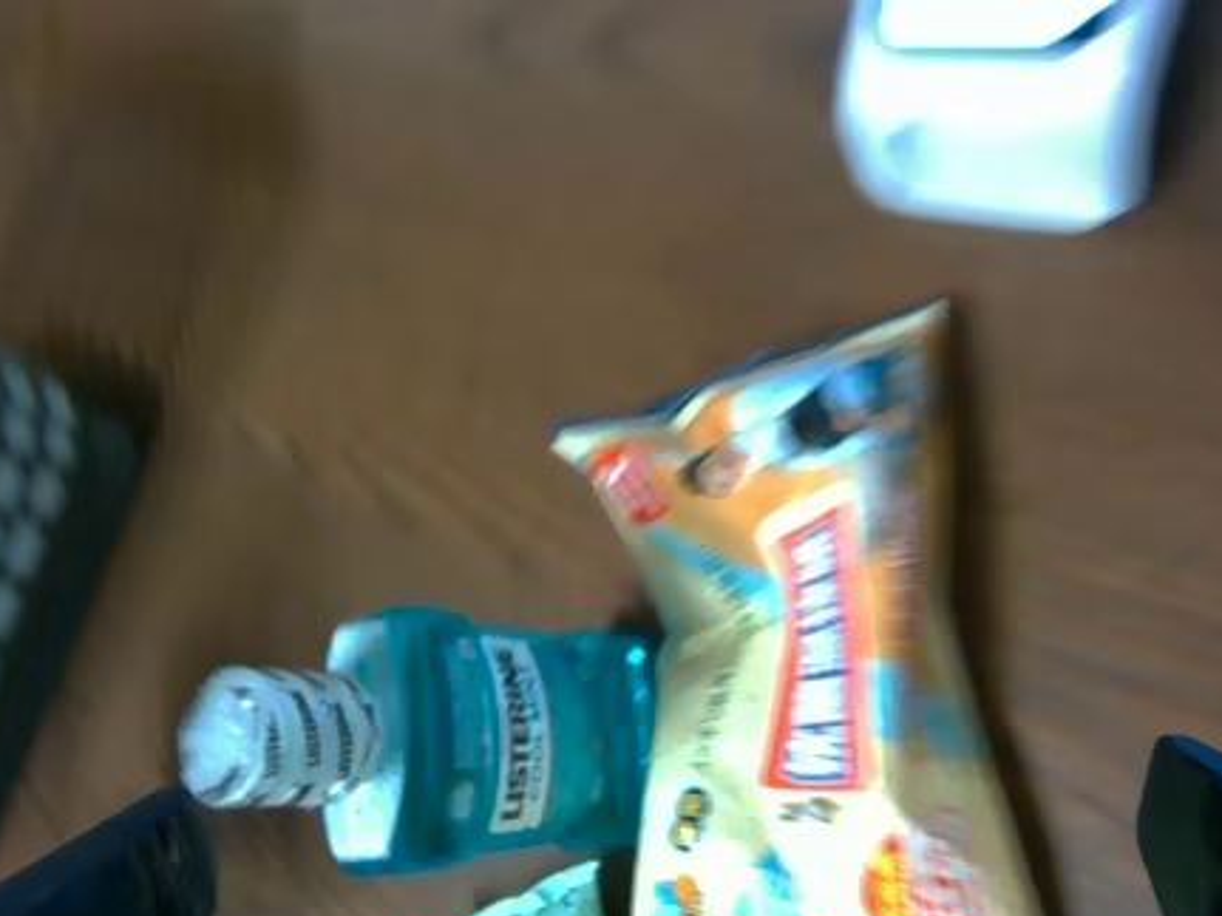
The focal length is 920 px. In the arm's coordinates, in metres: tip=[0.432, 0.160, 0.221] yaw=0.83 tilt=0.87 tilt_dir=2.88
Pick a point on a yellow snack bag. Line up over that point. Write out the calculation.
Yellow snack bag: pixel (834, 889)
Where the gripper would land: (990, 823)
Offset right in the picture ≈ -0.039 m
Offset up in the picture ≈ -0.017 m
Picture right, in the arm's axes = (cos(yaw), sin(yaw)) = (cos(0.83), sin(0.83)) = (0.675, 0.738)
Picture up, in the arm's axes = (-sin(yaw), cos(yaw)) = (-0.738, 0.675)
Move = offset right * picture right + offset up * picture up = -0.039 * (0.675, 0.738) + (-0.017) * (-0.738, 0.675) = (-0.014, -0.040) m
Goal = tip + move = (0.432, 0.160) + (-0.014, -0.040) = (0.418, 0.120) m
Distance to move = sqrt((-0.014)^2 + (-0.040)^2) = 0.042 m
Lined up before the move (within 0.02 m)? 0.042 >= 0.02, so no
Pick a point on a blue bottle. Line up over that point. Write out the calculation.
Blue bottle: pixel (506, 769)
Where the gripper would land: (990, 823)
Offset right in the picture ≈ -0.119 m
Offset up in the picture ≈ 0.015 m
Picture right, in the arm's axes = (cos(yaw), sin(yaw)) = (cos(0.83), sin(0.83)) = (0.675, 0.738)
Picture up, in the arm's axes = (-sin(yaw), cos(yaw)) = (-0.738, 0.675)
Move = offset right * picture right + offset up * picture up = -0.119 * (0.675, 0.738) + 0.015 * (-0.738, 0.675) = (-0.091, -0.078) m
Goal = tip + move = (0.432, 0.160) + (-0.091, -0.078) = (0.341, 0.082) m
Distance to move = sqrt((-0.091)^2 + (-0.078)^2) = 0.120 m
Lined up before the move (within 0.02 m)? 0.120 >= 0.02, so no
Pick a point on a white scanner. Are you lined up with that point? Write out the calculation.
White scanner: pixel (999, 89)
Where the gripper would land: (990, 823)
Offset right in the picture ≈ 0.034 m
Offset up in the picture ≈ 0.202 m
Picture right, in the arm's axes = (cos(yaw), sin(yaw)) = (cos(0.83), sin(0.83)) = (0.675, 0.738)
Picture up, in the arm's axes = (-sin(yaw), cos(yaw)) = (-0.738, 0.675)
Move = offset right * picture right + offset up * picture up = 0.034 * (0.675, 0.738) + 0.202 * (-0.738, 0.675) = (-0.126, 0.161) m
Goal = tip + move = (0.432, 0.160) + (-0.126, 0.161) = (0.306, 0.321) m
Distance to move = sqrt((-0.126)^2 + 0.161^2) = 0.204 m
Lined up (within 0.02 m)? 0.204 >= 0.02, so no
